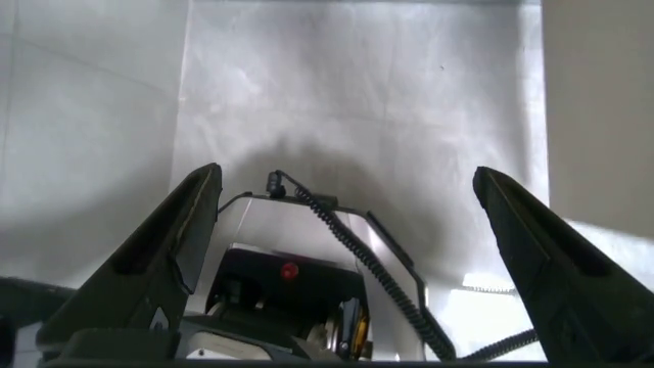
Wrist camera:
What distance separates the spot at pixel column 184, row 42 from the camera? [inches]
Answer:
Approximately 35.9 inches
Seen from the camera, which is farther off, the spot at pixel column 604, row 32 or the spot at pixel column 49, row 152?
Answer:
The spot at pixel column 49, row 152
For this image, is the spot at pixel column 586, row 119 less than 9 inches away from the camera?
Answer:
Nope
